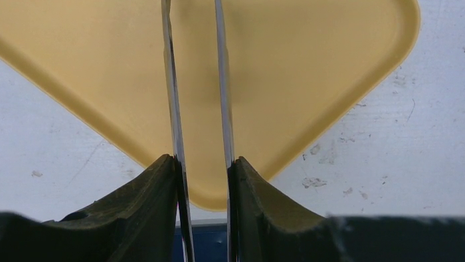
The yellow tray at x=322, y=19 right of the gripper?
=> Yes.
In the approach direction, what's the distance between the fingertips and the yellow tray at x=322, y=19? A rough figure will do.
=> 11 cm.
